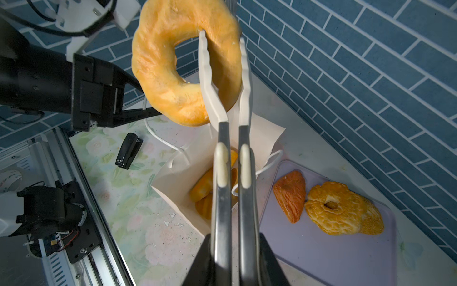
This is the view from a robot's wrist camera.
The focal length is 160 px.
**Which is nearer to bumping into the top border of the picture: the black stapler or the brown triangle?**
the black stapler

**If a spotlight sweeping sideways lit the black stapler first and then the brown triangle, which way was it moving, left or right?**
right

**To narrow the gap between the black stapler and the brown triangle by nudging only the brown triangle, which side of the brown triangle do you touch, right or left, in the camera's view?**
right

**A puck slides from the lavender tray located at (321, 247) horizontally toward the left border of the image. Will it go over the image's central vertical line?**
yes

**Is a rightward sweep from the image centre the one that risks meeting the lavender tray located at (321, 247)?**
yes

